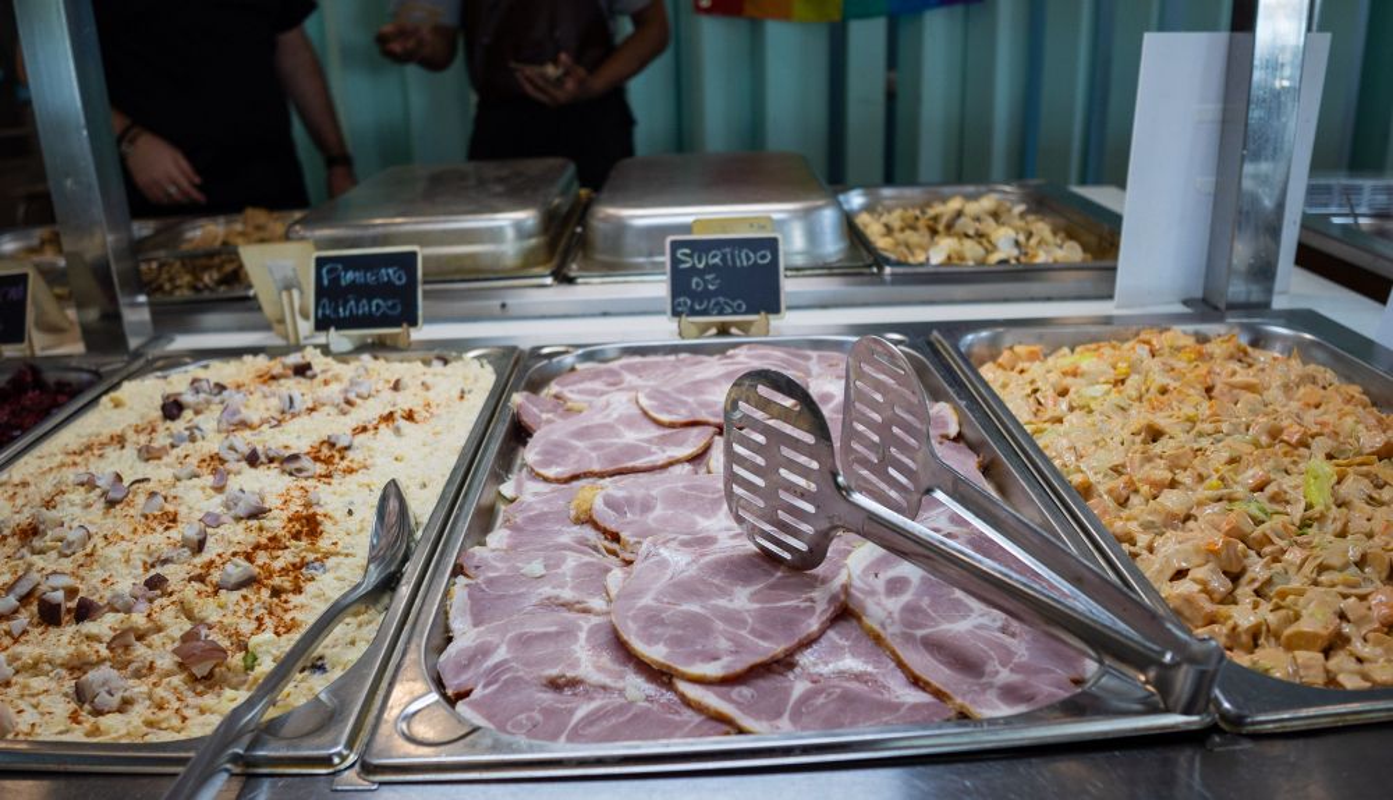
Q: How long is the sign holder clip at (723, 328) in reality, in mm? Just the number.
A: 61
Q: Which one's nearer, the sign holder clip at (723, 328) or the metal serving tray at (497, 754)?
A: metal serving tray
